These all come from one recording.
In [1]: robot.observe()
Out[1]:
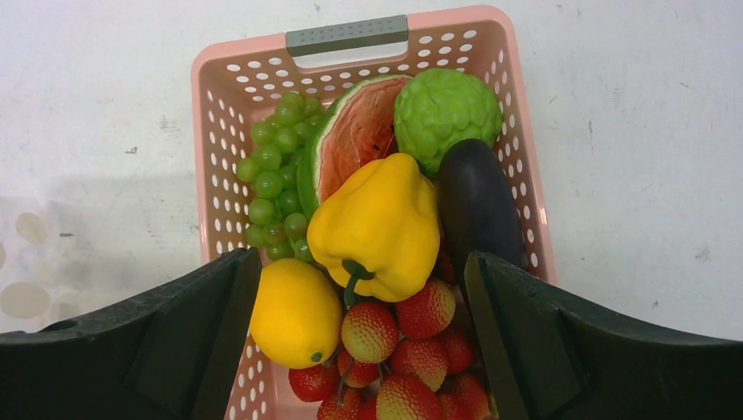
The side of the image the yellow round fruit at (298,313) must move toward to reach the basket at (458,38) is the right.
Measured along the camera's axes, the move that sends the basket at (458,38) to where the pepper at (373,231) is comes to 0.059 metres to the left, 0.128 metres down and 0.061 metres back.
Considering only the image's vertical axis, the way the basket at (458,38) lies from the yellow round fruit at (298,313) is up.
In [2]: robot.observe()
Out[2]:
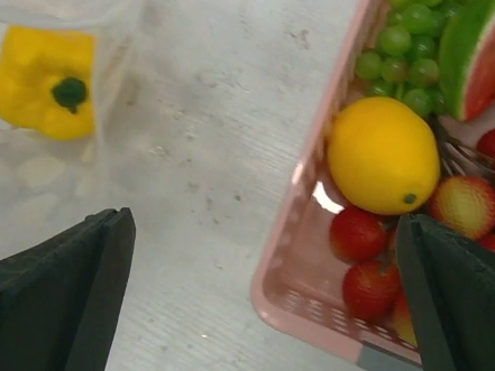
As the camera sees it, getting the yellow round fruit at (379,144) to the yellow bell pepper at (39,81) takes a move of 0.202 metres to the left, 0.039 metres up and 0.024 metres forward.
